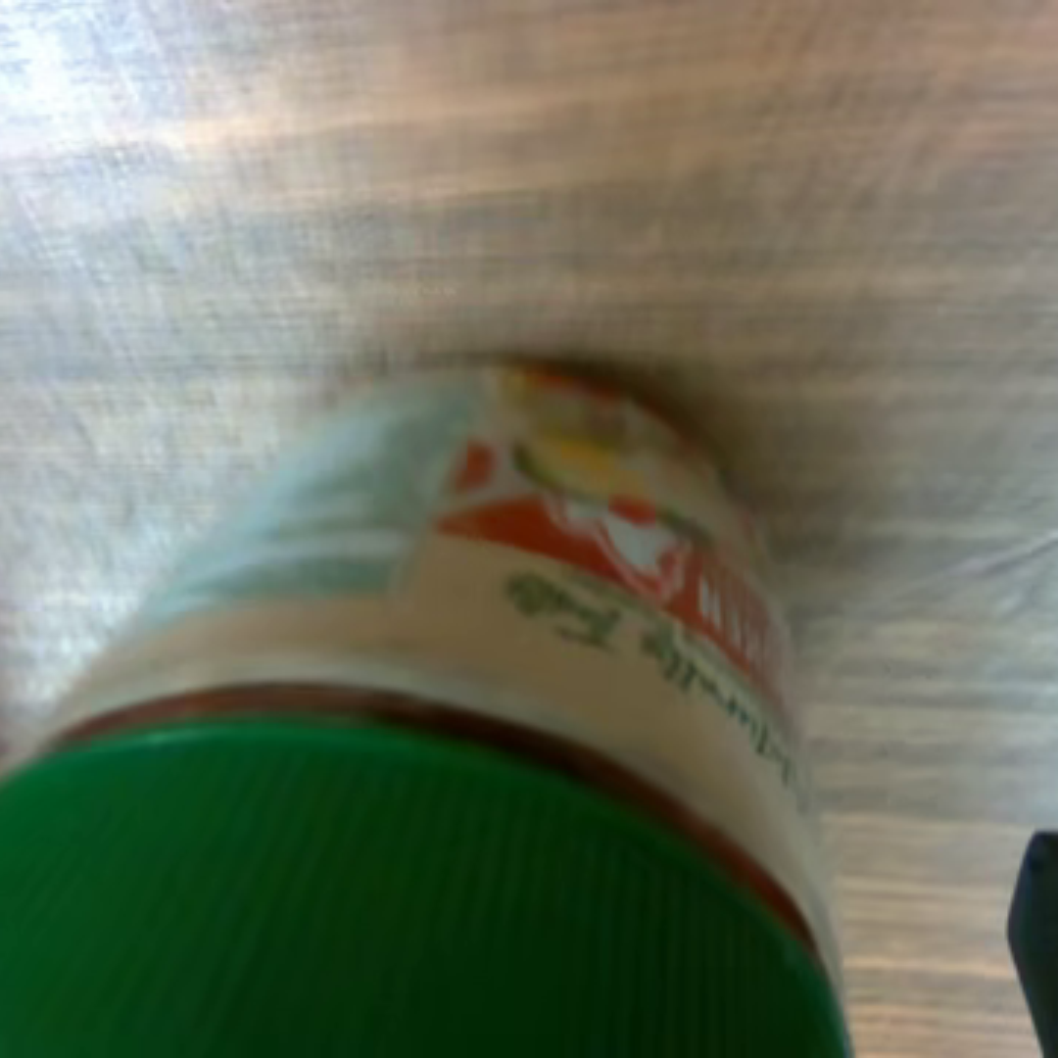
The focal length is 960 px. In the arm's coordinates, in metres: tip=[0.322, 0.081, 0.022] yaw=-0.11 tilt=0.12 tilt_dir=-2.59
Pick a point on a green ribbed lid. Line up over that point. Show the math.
Green ribbed lid: at (327, 915)
Where the gripper would land: (580, 655)
Offset right in the image ≈ -0.008 m
Offset up in the image ≈ 0.034 m, after correcting for the viewing angle (in raw pixels, the point is below the landing spot)
Image right, in the arm's axes = (cos(yaw), sin(yaw)) = (cos(-0.11), sin(-0.11)) = (0.994, -0.110)
Image up, in the arm's axes = (-sin(yaw), cos(yaw)) = (0.110, 0.994)
Move = offset right * image right + offset up * image up = -0.008 * (0.994, -0.110) + 0.034 * (0.110, 0.994) = (-0.004, 0.035) m
New position = tip + move = (0.322, 0.081) + (-0.004, 0.035) = (0.318, 0.116) m
Length of the move = sqrt((-0.004)^2 + 0.035^2) = 0.035 m
Lined up to begin with (within 0.02 m)? 0.035 >= 0.02, so no
